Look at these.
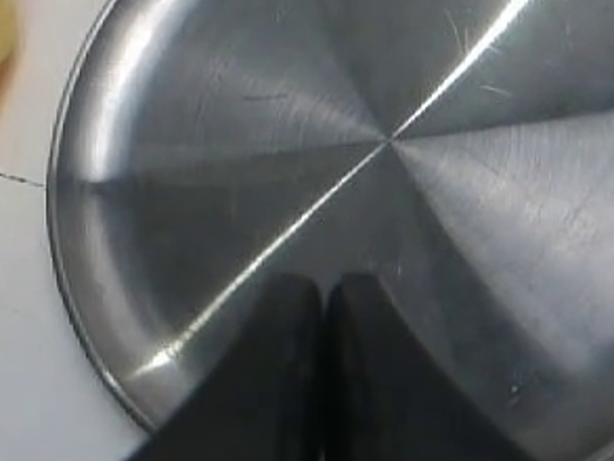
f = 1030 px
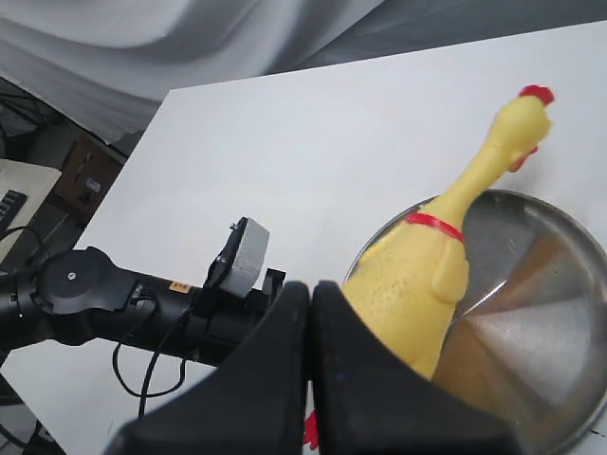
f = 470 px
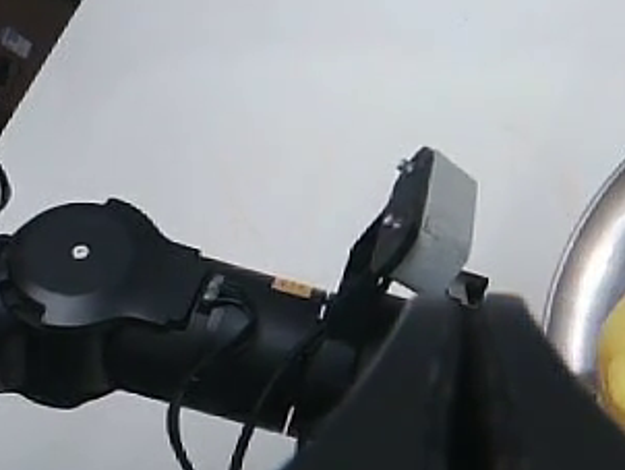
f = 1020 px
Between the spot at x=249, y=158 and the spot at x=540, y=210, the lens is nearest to the spot at x=540, y=210.
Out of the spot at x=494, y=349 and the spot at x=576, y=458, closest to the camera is the spot at x=576, y=458.
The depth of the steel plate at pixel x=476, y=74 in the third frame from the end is 39cm.
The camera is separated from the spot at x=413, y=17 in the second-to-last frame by 103cm.
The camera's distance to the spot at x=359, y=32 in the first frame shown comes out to 40cm.
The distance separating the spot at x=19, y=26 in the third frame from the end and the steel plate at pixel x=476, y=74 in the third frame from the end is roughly 21cm.
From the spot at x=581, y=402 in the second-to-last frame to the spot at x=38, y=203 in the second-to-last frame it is 151cm.
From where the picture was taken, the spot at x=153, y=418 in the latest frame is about 72cm away.
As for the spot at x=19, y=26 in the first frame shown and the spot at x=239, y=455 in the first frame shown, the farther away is the spot at x=19, y=26 in the first frame shown.
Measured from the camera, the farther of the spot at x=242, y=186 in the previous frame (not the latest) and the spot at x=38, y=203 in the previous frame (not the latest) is the spot at x=38, y=203 in the previous frame (not the latest).
